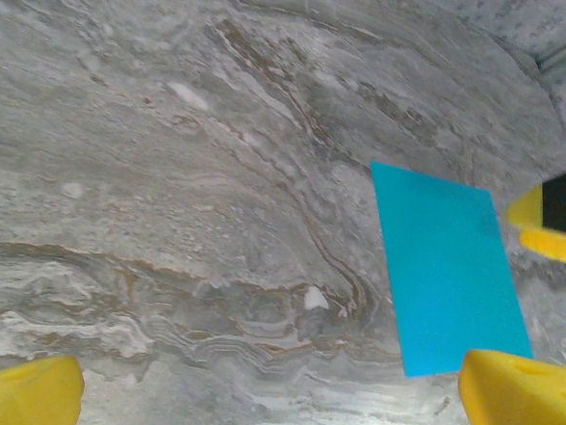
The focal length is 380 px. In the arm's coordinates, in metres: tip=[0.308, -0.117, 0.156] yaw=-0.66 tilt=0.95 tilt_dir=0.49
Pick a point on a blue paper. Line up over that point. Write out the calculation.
Blue paper: pixel (455, 304)
Spot straight below the gripper: (142, 381)
Error right in the image ≈ 0.286 m
Error up in the image ≈ 0.072 m
Image right, in the arm's axes = (cos(yaw), sin(yaw)) = (cos(-0.66), sin(-0.66)) = (0.790, -0.613)
Image up, in the arm's axes = (-sin(yaw), cos(yaw)) = (0.613, 0.790)
Move = error right × image right + error up × image up = 0.286 × (0.790, -0.613) + 0.072 × (0.613, 0.790) = (0.270, -0.118) m
Target = tip + move = (0.308, -0.117) + (0.270, -0.118) = (0.578, -0.235) m
Length of the move = √(0.270² + (-0.118)²) = 0.295 m
Lined up before moving (within 0.02 m)? 0.295 ≥ 0.02, so no
